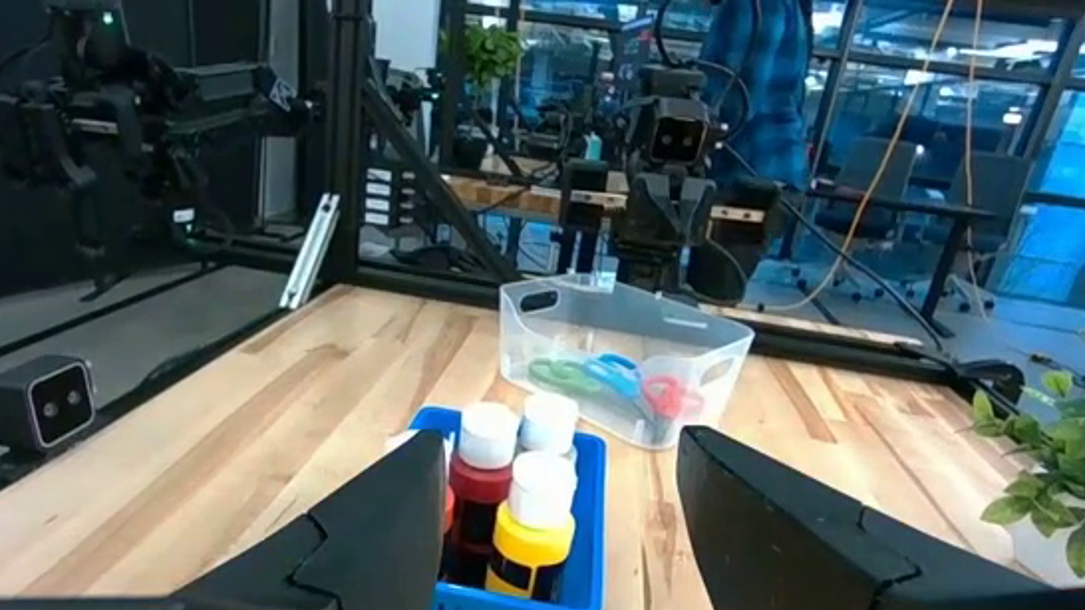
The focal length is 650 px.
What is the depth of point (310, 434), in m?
0.461
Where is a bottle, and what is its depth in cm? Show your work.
Pixel: (533, 533)
Endpoints: (498, 518), (572, 531)
Apparent span = sqrt((572 - 498)**2 + (531 - 518)**2) = 75 px
Physical span ~ 3.2 cm
Depth = focal length * physical span / apparent span = 650 * 3.2 / 75 = 27.7 cm
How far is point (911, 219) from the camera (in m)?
4.182
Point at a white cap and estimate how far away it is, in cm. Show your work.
Pixel: (489, 420)
Endpoints: (484, 467), (491, 404)
Apparent span = sqrt((491 - 484)**2 + (467 - 404)**2) = 63 px
Physical span ~ 3.0 cm
Depth = focal length * physical span / apparent span = 650 * 3.0 / 63 = 31.0 cm
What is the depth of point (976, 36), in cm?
378.7
